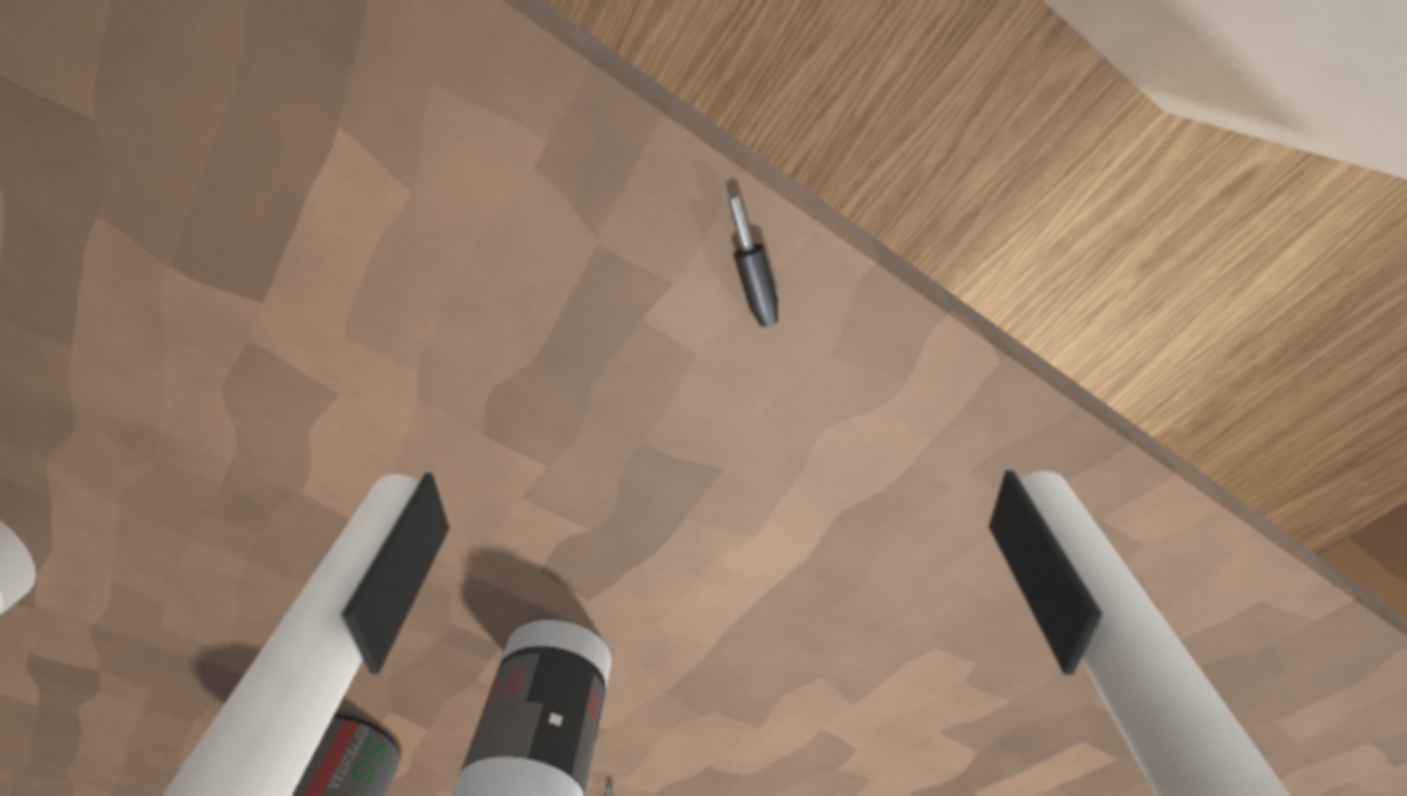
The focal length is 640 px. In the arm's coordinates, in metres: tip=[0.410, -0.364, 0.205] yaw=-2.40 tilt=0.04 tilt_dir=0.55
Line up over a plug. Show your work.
Plug: at (754, 271)
Spot straight below the gripper: (729, 254)
Offset right in the picture: about 0.008 m
Offset up in the picture: about -0.002 m
Picture right, in the arm's axes = (cos(yaw), sin(yaw)) = (cos(-2.40), sin(-2.40)) = (-0.737, -0.675)
Picture up, in the arm's axes = (-sin(yaw), cos(yaw)) = (0.675, -0.737)
Move = offset right * picture right + offset up * picture up = 0.008 * (-0.737, -0.675) + (-0.002) * (0.675, -0.737) = (-0.007, -0.004) m
New position = tip + move = (0.410, -0.364) + (-0.007, -0.004) = (0.403, -0.368) m
Distance to move = sqrt((-0.007)^2 + (-0.004)^2) = 0.008 m
Lined up to begin with (within 0.02 m)? 0.008 < 0.02, so yes
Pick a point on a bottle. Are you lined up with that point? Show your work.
Bottle: at (540, 715)
Spot straight below the gripper: (729, 254)
Offset right in the picture: about -0.080 m
Offset up in the picture: about -0.190 m
Picture right, in the arm's axes = (cos(yaw), sin(yaw)) = (cos(-2.40), sin(-2.40)) = (-0.737, -0.675)
Picture up, in the arm's axes = (-sin(yaw), cos(yaw)) = (0.675, -0.737)
Move = offset right * picture right + offset up * picture up = -0.080 * (-0.737, -0.675) + (-0.190) * (0.675, -0.737) = (-0.069, 0.194) m
New position = tip + move = (0.410, -0.364) + (-0.069, 0.194) = (0.341, -0.170) m
Distance to move = sqrt((-0.069)^2 + 0.194^2) = 0.206 m
Lined up (within 0.02 m)? 0.206 >= 0.02, so no
